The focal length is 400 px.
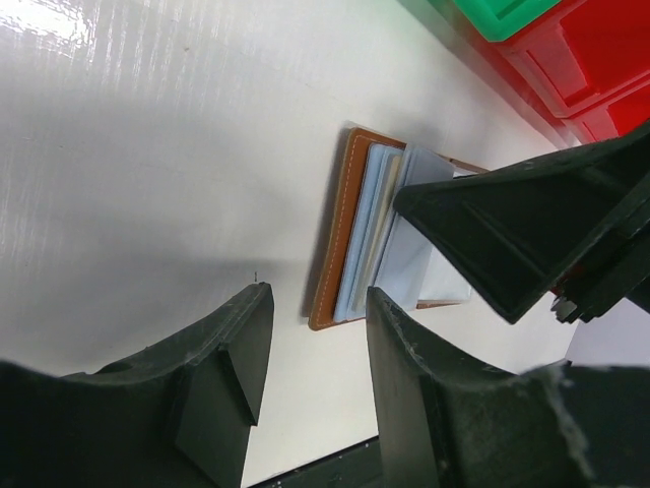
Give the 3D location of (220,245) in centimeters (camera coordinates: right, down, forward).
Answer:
(-4.4, 0.0, 16.8)

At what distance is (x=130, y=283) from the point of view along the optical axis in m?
0.15

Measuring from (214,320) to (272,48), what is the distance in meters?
0.11

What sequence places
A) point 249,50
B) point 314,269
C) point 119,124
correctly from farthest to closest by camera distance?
point 314,269 → point 249,50 → point 119,124

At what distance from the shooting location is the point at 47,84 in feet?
0.38

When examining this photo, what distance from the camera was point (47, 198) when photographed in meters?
0.12

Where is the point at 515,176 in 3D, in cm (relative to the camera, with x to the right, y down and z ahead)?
(8.0, -2.9, 16.9)

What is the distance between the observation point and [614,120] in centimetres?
31.6

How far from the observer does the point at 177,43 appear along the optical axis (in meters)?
0.13

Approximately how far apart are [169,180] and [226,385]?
0.09 m

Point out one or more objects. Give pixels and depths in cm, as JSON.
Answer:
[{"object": "pockets", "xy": [412, 253], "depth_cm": 24.8}, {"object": "holder", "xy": [316, 305], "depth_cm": 21.4}]

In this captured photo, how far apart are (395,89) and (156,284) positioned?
0.15 meters

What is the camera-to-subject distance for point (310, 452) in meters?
0.26

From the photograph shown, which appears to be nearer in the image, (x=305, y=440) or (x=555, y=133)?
(x=305, y=440)

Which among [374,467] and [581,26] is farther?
[374,467]

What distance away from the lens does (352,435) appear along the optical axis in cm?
28.6

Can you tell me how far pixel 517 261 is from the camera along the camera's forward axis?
0.17m

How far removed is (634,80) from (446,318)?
0.21 m
